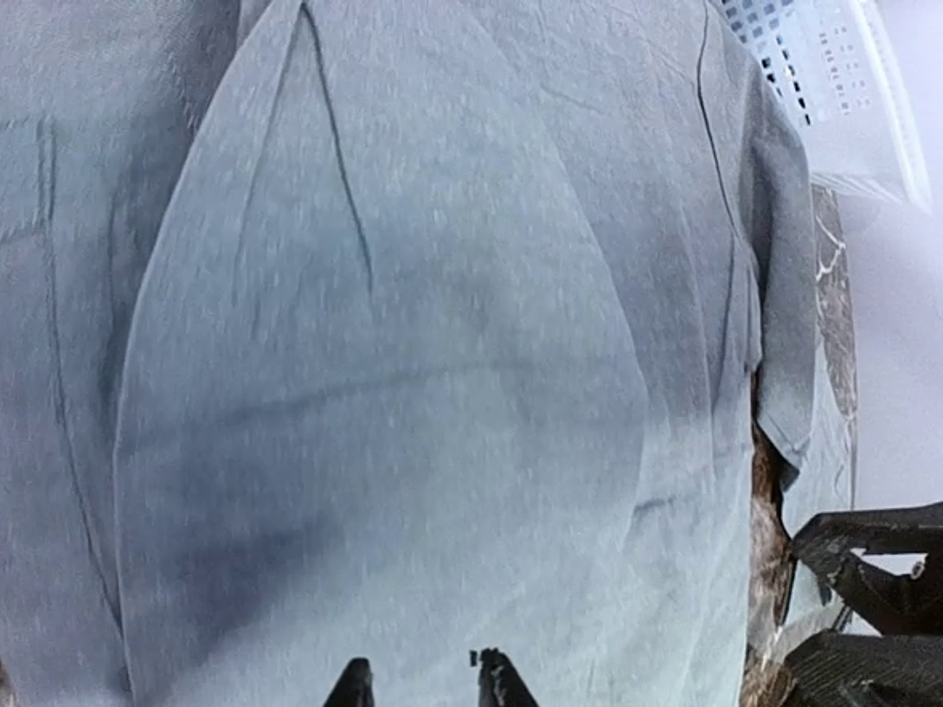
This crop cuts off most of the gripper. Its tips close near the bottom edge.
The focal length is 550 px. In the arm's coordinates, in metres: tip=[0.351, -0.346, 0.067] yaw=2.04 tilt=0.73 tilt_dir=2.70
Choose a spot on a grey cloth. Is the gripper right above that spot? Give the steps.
Grey cloth: at (478, 257)
Spot straight below the gripper: (333, 612)
Gap right in the picture ≈ 0.047 m
Gap up in the picture ≈ 0.089 m
Picture right, in the arm's axes = (cos(yaw), sin(yaw)) = (cos(2.04), sin(2.04)) = (-0.452, 0.892)
Picture up, in the arm's axes = (-sin(yaw), cos(yaw)) = (-0.892, -0.452)
Move = gap right × picture right + gap up × picture up = 0.047 × (-0.452, 0.892) + 0.089 × (-0.892, -0.452) = (-0.101, 0.002) m
Target = tip + move = (0.351, -0.346) + (-0.101, 0.002) = (0.250, -0.344) m
Distance to move = √((-0.101)² + 0.002²) = 0.101 m
Lined up (within 0.02 m)? 0.101 ≥ 0.02, so no
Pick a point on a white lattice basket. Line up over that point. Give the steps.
White lattice basket: at (823, 52)
Spot straight below the gripper: (333, 612)
Gap right in the picture ≈ 0.248 m
Gap up in the picture ≈ 0.232 m
Picture right, in the arm's axes = (cos(yaw), sin(yaw)) = (cos(2.04), sin(2.04)) = (-0.452, 0.892)
Picture up, in the arm's axes = (-sin(yaw), cos(yaw)) = (-0.892, -0.452)
Move = gap right × picture right + gap up × picture up = 0.248 × (-0.452, 0.892) + 0.232 × (-0.892, -0.452) = (-0.319, 0.116) m
Target = tip + move = (0.351, -0.346) + (-0.319, 0.116) = (0.032, -0.230) m
Distance to move = √((-0.319)² + 0.116²) = 0.339 m
Lined up before the move (within 0.02 m)? 0.339 ≥ 0.02, so no
